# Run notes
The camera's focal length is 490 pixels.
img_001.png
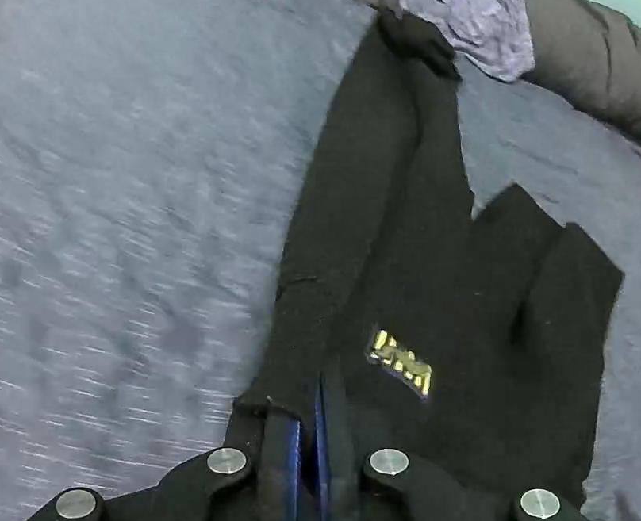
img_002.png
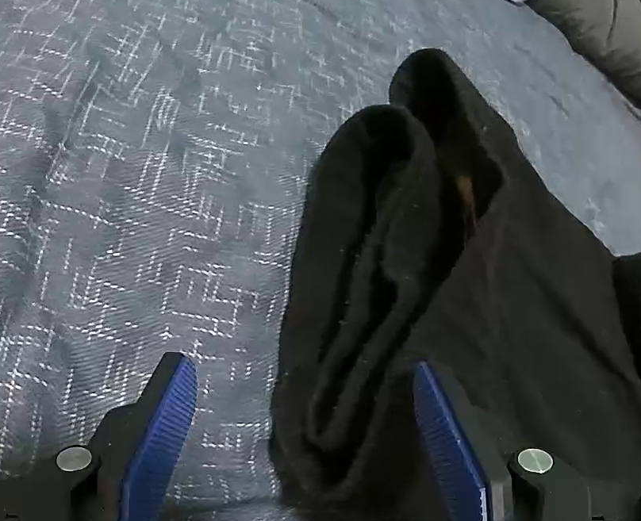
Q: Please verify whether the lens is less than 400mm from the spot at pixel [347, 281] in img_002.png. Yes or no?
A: yes
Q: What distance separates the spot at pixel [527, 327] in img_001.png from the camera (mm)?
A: 342mm
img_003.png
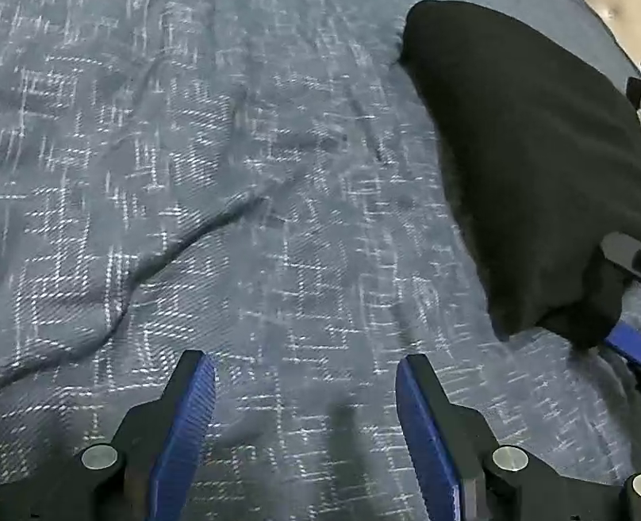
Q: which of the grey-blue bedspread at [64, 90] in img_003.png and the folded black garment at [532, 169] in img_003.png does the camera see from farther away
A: the folded black garment
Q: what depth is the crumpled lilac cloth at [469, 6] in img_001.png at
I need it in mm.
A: 720mm
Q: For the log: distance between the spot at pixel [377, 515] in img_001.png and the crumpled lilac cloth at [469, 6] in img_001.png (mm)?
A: 839mm
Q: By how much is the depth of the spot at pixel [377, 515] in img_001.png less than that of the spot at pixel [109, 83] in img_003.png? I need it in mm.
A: 91mm
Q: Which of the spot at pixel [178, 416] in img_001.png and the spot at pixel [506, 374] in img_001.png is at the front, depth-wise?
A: the spot at pixel [178, 416] in img_001.png
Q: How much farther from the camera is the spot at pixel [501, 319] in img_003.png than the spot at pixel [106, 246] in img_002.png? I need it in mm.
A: 91mm
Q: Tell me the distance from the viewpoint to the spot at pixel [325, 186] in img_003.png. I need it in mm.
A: 201mm
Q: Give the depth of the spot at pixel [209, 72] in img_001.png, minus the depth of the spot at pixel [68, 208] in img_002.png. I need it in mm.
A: 302mm
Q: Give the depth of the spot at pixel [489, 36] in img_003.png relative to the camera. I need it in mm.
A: 265mm
